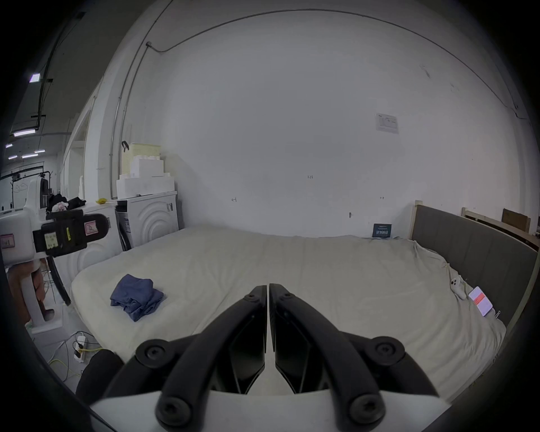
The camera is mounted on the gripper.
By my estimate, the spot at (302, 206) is 4.1 ft from the camera.
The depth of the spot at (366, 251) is 2.9 ft.
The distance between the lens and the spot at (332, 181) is 3.8 ft.
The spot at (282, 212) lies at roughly 4.3 ft from the camera.
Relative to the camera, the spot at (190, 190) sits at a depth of 4.9 ft.
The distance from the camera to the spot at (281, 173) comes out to 4.1 ft.
